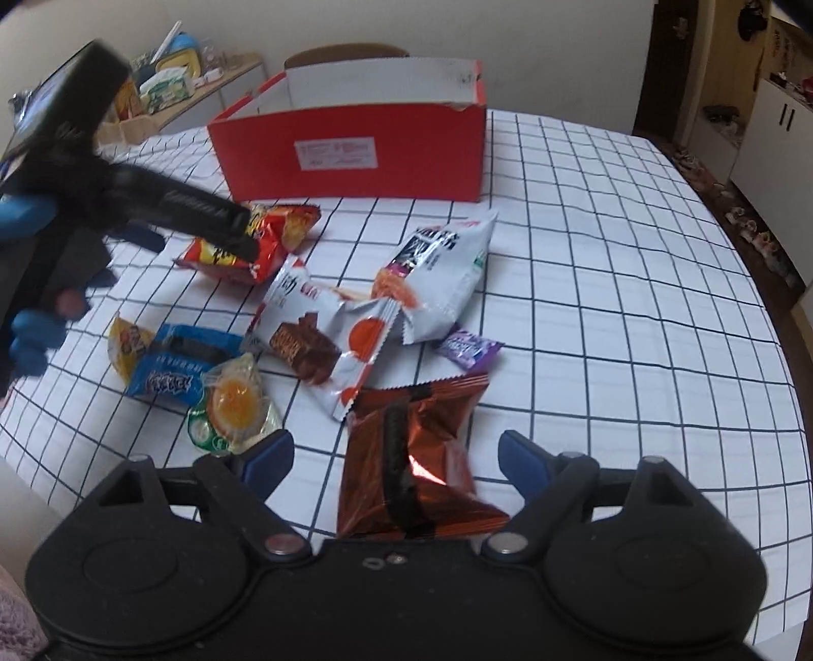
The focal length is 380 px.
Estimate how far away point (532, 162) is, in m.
0.403
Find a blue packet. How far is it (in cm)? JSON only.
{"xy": [178, 366], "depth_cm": 22.6}
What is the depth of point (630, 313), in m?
0.261
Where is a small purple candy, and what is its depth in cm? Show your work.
Pixel: (468, 349)
Edges: (442, 340), (494, 362)
Apparent span = sqrt((494 - 442)**2 + (362 - 340)**2) = 56 px
Real span ~ 3.7 cm
Depth = focal length * real span / apparent span = 380 * 3.7 / 56 = 25.1 cm
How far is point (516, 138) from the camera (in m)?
0.447
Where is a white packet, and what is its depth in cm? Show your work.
Pixel: (442, 274)
Edges: (407, 240), (471, 296)
Apparent span = sqrt((471 - 407)**2 + (296 - 240)**2) = 85 px
Real span ~ 6.0 cm
Depth = focal length * real span / apparent span = 380 * 6.0 / 85 = 26.8 cm
